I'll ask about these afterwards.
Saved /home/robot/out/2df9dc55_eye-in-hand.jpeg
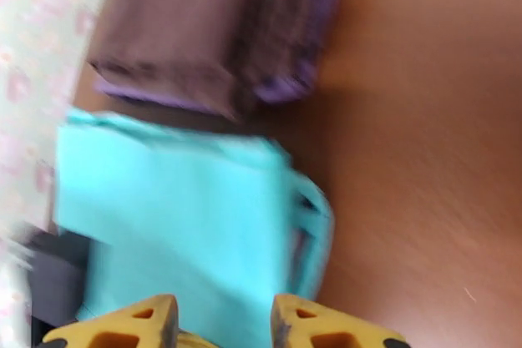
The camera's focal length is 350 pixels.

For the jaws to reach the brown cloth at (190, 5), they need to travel 0.032 m to the left, 0.051 m up and 0.191 m forward.
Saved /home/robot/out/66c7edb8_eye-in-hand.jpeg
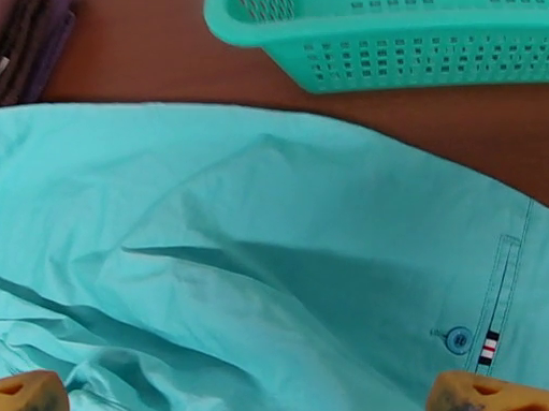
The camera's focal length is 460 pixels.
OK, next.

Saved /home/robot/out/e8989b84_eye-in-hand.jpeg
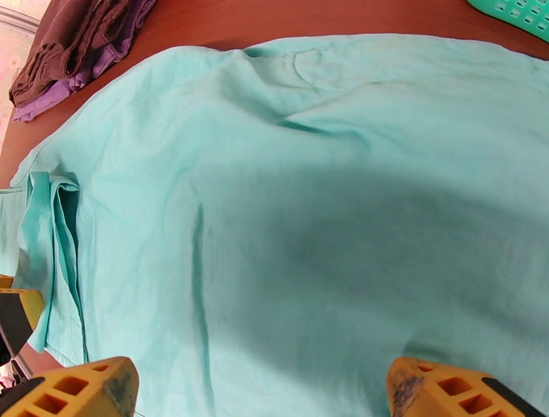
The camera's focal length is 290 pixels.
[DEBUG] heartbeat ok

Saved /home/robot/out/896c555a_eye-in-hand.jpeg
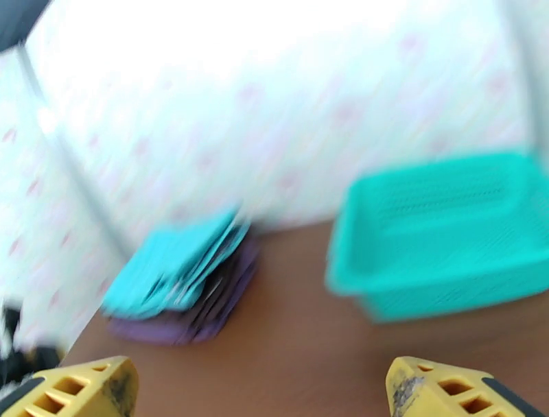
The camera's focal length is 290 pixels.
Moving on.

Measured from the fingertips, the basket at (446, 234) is 0.409 m away.
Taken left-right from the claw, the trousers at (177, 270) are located 0.155 m to the left.
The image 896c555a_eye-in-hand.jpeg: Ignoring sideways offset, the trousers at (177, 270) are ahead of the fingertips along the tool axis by 0.326 m.
